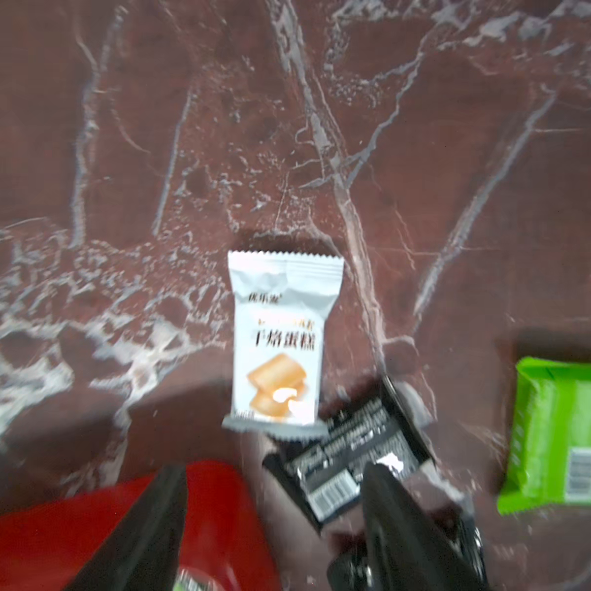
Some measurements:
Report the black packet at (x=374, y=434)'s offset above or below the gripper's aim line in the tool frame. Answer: Down: 5.0 centimetres
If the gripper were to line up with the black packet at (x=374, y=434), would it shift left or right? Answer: Right
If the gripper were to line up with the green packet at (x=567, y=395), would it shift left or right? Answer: Right
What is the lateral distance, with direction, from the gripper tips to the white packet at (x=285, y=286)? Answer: Right: 0.5 centimetres
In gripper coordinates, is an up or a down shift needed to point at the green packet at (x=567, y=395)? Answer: Down
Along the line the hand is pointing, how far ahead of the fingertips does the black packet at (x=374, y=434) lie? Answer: Around 6.0 centimetres
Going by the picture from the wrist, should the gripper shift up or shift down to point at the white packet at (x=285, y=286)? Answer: Up
